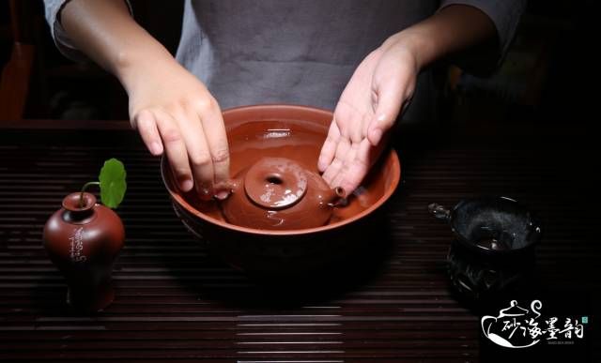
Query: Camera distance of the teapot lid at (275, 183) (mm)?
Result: 966
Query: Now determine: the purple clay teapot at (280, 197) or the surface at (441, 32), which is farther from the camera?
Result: surface at (441, 32)
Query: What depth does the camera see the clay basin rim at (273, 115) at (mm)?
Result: 1083
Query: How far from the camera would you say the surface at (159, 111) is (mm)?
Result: 966
